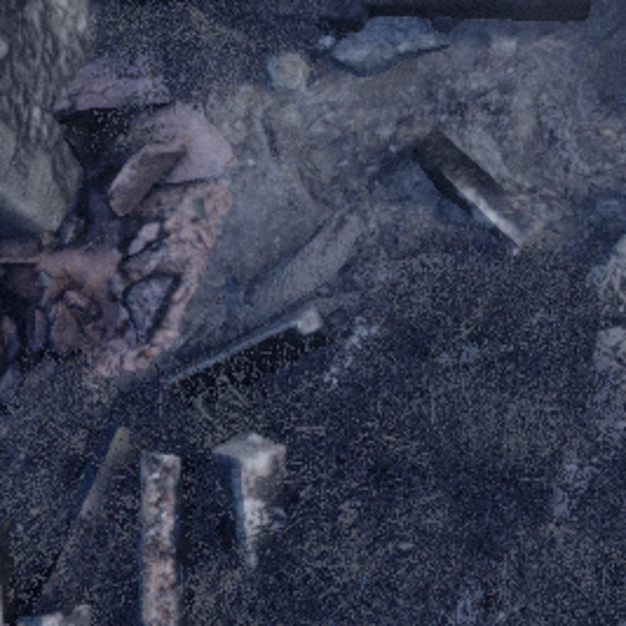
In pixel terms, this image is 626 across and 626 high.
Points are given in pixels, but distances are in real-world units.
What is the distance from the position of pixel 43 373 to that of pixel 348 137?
2081 mm

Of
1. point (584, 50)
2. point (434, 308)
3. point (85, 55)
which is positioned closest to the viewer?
point (434, 308)

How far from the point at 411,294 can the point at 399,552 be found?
44.5 inches

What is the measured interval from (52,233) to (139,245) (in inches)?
22.2

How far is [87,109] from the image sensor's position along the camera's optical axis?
4194mm

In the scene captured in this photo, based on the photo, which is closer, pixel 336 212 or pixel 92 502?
pixel 92 502

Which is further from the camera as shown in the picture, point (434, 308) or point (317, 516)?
point (434, 308)

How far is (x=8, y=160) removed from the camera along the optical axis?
3.78 m

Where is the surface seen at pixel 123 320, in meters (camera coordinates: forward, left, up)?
(4.02, 1.02, -0.01)

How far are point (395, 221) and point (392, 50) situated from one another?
1.11m

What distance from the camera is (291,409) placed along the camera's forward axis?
347 centimetres

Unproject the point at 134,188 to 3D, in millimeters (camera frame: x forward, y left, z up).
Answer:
(4105, 1001, 715)

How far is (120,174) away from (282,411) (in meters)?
1.65

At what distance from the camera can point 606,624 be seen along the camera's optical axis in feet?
9.03

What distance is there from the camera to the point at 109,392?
3820mm

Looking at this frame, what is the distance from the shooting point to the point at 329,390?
350cm

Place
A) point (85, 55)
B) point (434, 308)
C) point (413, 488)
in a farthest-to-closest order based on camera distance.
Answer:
1. point (85, 55)
2. point (434, 308)
3. point (413, 488)

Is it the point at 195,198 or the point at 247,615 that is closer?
the point at 247,615

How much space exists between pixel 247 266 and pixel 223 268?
0.14m

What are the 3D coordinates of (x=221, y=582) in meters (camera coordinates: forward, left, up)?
(3.19, 0.37, -1.04)

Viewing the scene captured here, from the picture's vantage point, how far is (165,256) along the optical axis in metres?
4.09

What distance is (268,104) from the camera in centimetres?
434

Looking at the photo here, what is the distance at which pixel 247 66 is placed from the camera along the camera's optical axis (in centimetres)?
452
